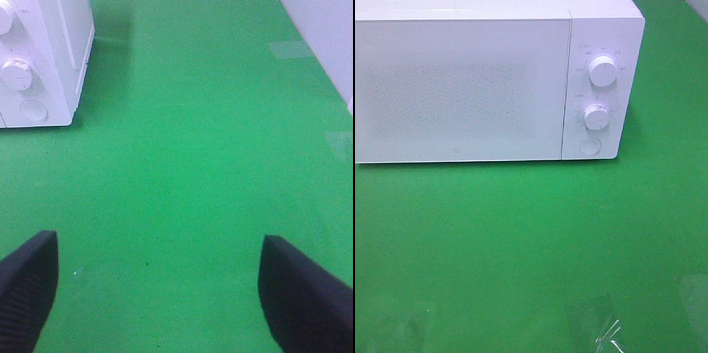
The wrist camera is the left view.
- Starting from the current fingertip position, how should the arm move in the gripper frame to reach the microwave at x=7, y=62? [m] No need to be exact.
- It's 0.17 meters left, 0.03 meters up and 0.35 meters forward.
